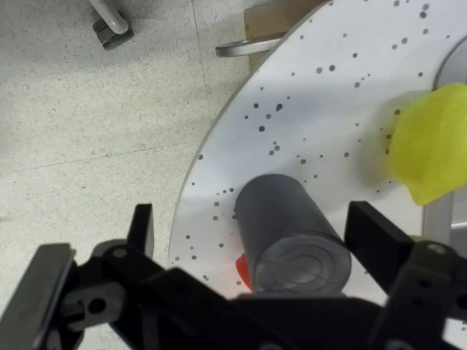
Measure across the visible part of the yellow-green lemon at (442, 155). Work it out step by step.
True size ≈ 4.6 cm
Opposite edges: (414, 100), (459, 187)
Size in pixels = √((459 - 414)² + (187 - 100)²) = 98 px
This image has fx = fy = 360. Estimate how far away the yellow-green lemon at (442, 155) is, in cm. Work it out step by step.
Depth = focal length × true size / size in pixels = 360 × 4.6 / 98 = 16.9 cm
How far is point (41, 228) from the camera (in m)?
0.881
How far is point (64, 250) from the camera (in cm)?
10.9
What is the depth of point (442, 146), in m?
0.160
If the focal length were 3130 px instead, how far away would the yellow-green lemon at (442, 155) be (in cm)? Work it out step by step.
Depth = focal length × true size / size in pixels = 3130 × 4.6 / 98 = 146.9 cm
